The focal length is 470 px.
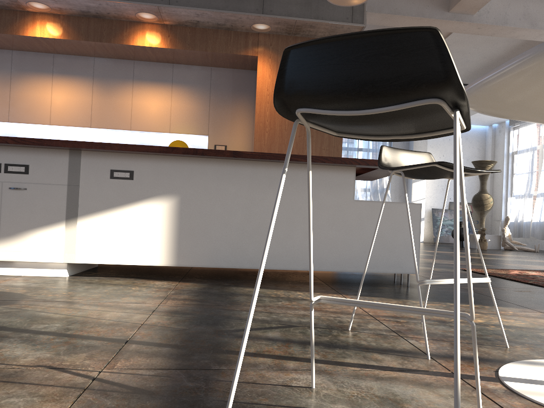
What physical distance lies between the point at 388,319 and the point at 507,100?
1.27 metres

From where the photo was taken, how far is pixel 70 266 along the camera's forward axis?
11.4 feet

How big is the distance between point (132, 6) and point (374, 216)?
11.7ft

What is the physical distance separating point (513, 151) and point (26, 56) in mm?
13665

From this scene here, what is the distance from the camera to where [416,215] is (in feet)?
12.0

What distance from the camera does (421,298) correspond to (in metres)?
1.75

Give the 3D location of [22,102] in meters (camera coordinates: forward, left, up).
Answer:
(5.82, 3.34, 1.38)

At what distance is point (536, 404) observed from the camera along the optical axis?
128 cm

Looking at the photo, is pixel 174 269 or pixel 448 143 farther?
pixel 448 143

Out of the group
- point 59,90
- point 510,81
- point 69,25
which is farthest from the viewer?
point 59,90

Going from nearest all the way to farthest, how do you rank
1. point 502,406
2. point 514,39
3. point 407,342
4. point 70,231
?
point 502,406 < point 407,342 < point 70,231 < point 514,39

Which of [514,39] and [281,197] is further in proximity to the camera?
[514,39]

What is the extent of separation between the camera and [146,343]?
1722 millimetres

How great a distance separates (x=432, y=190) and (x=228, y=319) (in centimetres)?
1438

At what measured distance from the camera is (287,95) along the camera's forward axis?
39.1 inches

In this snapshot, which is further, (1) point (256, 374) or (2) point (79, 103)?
(2) point (79, 103)

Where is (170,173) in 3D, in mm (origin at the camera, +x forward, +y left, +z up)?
(3430, 884, 298)

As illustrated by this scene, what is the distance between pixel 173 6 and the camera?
16.5 feet

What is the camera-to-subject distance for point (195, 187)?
136 inches

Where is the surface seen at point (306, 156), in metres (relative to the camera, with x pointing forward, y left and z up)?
(3.43, -0.10, 0.42)

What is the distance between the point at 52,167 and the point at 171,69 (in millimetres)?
3115

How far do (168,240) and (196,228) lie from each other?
8.7 inches

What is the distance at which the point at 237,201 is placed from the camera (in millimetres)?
3487
